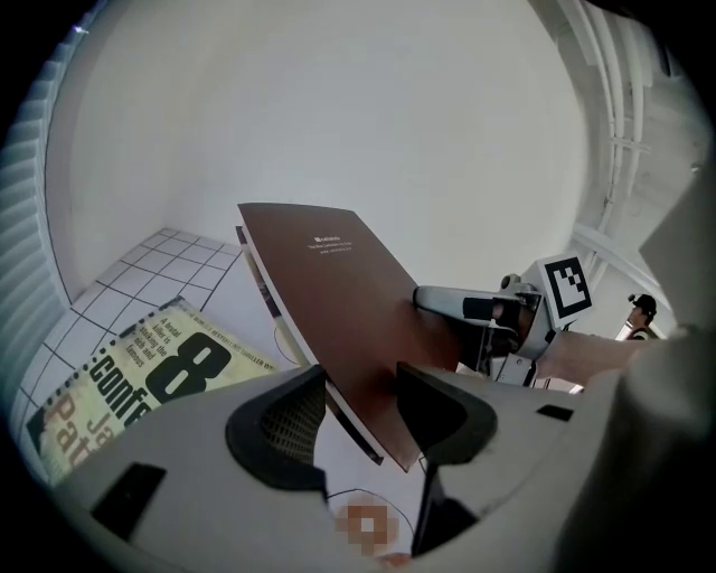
The segment joining the book near (347, 301) and pixel (503, 374) has a length of 17.1 cm.
Straight-line distance, pixel (387, 130) to pixel (448, 263): 50.4 cm.
Along the camera's viewing axis, the book near (347, 301) is 11.3 cm out.
The camera sees pixel (448, 263) at a depth of 62.2 cm.
Between pixel (488, 307) and pixel (387, 130), the one that lies farther from the camera is pixel (387, 130).
